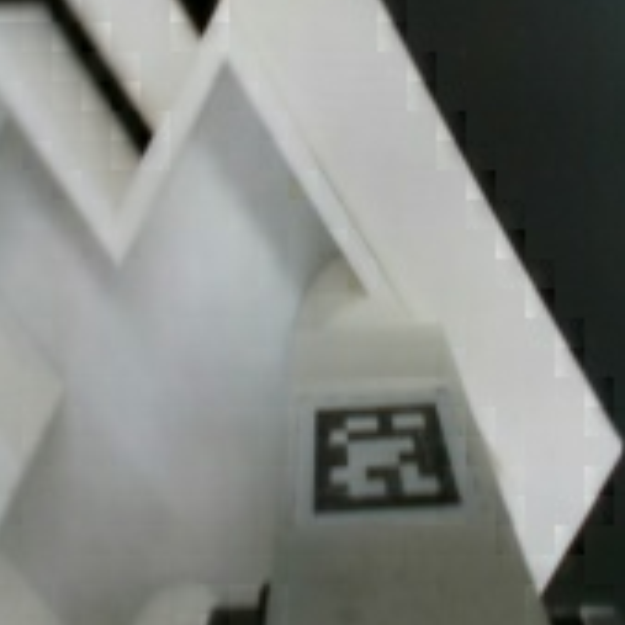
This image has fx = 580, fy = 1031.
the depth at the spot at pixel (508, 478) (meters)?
0.13 meters.

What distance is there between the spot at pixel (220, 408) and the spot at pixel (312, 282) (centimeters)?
3 centimeters.

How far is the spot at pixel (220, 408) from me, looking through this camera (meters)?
0.15 meters.

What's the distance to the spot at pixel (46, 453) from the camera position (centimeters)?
15 centimeters.

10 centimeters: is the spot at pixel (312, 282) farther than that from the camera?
Yes.

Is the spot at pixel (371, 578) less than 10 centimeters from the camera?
Yes.

